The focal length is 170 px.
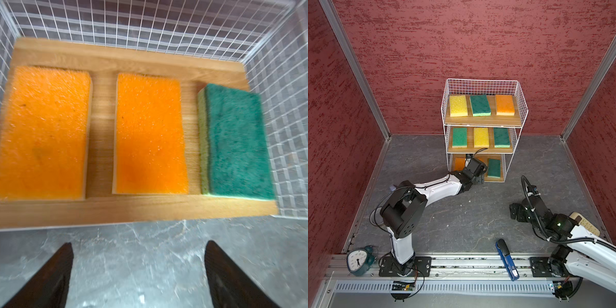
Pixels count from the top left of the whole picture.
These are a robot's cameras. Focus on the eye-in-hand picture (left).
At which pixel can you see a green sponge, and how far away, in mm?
(238, 144), 192 mm

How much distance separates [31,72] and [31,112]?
40 millimetres

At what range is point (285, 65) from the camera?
0.20 metres

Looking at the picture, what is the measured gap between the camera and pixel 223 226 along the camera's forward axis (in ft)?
0.66

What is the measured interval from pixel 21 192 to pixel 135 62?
0.589 ft

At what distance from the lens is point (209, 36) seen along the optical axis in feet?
0.72

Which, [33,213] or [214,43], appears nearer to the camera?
[33,213]

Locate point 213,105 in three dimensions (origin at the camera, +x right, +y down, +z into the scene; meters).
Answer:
(0.064, -0.050, 0.197)

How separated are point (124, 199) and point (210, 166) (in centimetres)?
9.1

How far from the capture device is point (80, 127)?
15.3 centimetres

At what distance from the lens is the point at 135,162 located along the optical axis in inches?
6.31

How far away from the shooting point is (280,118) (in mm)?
207

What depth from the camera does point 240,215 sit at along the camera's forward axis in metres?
0.20

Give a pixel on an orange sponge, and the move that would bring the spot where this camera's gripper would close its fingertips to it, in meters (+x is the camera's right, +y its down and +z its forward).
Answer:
(43,136), offset (-0.087, -0.065, 0.049)

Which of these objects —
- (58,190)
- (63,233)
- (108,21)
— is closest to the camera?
(58,190)

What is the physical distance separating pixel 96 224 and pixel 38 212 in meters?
0.05

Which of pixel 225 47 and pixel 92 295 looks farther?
pixel 225 47

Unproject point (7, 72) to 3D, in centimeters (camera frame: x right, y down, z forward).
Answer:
(-15.6, -8.1, 17.0)

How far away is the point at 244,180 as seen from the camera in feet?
0.59
